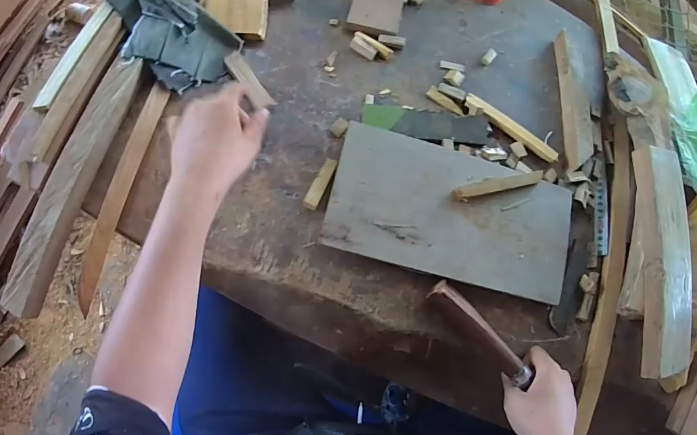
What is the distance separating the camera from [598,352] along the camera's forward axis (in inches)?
17.98

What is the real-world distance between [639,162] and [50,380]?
1581 millimetres

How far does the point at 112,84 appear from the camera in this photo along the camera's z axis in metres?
0.448

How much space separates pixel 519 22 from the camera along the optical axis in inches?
23.49

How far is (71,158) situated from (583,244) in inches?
26.37

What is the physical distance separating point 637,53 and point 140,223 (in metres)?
0.965

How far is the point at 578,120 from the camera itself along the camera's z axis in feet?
1.718

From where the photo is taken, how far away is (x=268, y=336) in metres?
0.611

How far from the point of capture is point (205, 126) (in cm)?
38.5

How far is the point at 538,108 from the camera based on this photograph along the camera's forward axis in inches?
21.94

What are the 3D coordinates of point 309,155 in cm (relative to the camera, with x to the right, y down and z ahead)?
(-4.6, -7.3, 49.1)

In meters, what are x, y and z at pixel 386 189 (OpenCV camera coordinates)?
(0.043, -0.032, 0.466)

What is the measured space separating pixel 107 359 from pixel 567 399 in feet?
1.586

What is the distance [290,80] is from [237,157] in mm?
177

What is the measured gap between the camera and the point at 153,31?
1.524 ft

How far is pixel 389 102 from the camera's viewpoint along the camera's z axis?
1.712 feet

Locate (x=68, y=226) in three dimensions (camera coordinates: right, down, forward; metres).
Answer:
(-0.335, 0.010, 0.419)

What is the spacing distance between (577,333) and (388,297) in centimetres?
26.7
